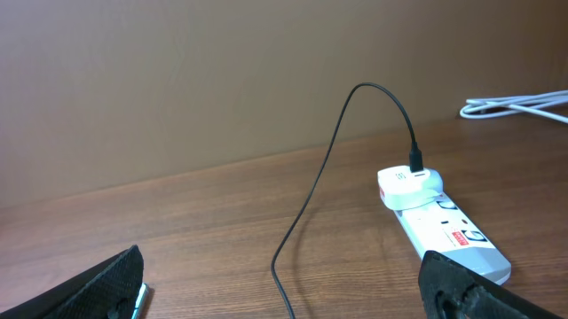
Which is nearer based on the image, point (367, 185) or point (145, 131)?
point (367, 185)

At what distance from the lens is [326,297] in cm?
29.1

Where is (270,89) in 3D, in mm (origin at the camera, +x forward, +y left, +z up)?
(585, 22, 142)

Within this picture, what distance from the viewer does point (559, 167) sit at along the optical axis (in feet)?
1.24

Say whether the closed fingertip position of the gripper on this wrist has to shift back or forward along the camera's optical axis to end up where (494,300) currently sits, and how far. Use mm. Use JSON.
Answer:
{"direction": "back", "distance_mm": 32}

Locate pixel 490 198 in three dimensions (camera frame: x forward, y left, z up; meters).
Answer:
(0.358, -0.263, -0.050)

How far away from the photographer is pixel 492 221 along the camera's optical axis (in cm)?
32.5

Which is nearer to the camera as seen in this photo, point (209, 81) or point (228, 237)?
point (228, 237)

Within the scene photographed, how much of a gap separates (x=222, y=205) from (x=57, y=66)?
450 millimetres

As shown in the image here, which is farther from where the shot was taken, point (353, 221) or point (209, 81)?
point (209, 81)

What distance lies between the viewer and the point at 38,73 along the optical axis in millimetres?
586

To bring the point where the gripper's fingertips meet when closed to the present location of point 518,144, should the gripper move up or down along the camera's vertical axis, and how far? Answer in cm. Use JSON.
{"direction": "up", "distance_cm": 5.7}

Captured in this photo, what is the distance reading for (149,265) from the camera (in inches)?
15.85

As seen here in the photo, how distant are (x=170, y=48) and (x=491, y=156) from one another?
58.9cm

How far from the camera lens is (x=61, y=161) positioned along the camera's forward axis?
678 mm

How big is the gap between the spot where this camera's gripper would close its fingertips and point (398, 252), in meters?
0.27

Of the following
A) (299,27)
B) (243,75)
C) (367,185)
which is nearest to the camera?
(367,185)

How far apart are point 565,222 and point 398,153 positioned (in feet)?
0.80

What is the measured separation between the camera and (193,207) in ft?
1.71

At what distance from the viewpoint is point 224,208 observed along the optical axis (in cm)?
49.1

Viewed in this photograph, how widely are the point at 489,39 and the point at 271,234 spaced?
1.746 feet

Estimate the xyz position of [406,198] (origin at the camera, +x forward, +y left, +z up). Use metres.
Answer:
(0.333, -0.145, -0.046)

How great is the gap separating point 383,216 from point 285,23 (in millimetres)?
381

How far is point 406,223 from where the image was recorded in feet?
1.11

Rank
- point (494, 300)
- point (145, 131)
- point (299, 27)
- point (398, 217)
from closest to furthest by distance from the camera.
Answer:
point (494, 300)
point (398, 217)
point (299, 27)
point (145, 131)

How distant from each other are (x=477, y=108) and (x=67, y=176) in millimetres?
931

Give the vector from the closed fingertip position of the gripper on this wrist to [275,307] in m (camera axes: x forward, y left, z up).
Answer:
(0.200, 0.006, -0.118)
